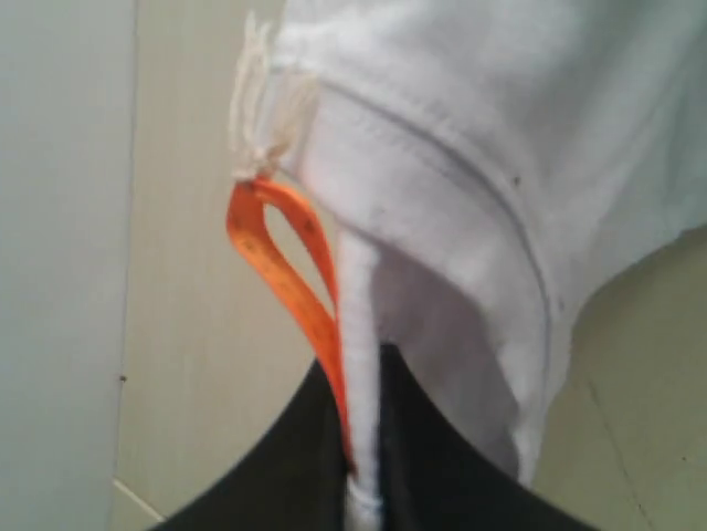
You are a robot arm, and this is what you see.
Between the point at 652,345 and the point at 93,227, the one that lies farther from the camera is the point at 93,227.
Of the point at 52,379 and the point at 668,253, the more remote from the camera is the point at 52,379.
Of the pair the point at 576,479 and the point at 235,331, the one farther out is the point at 235,331.
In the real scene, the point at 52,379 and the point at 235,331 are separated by 162 mm, point to point.
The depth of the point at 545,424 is 301 mm.
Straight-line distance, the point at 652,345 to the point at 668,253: 48 mm.
